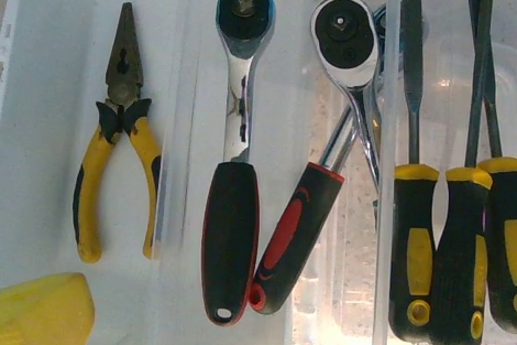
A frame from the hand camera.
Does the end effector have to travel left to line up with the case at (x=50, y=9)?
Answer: yes
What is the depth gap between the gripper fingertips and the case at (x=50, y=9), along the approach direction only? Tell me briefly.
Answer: 6.9 inches more.
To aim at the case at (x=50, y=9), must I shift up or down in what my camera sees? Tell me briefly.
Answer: The gripper should go up.
